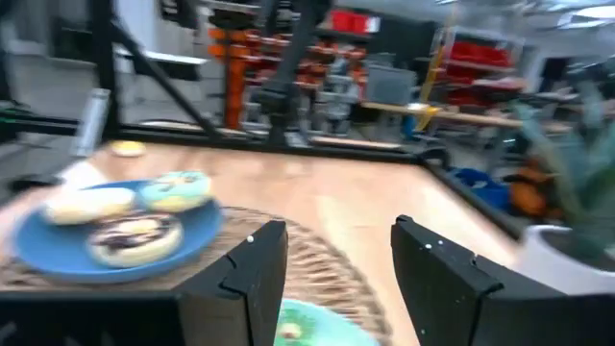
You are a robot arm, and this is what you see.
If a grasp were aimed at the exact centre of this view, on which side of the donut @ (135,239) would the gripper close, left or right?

Right.

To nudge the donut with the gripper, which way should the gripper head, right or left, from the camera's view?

Left.

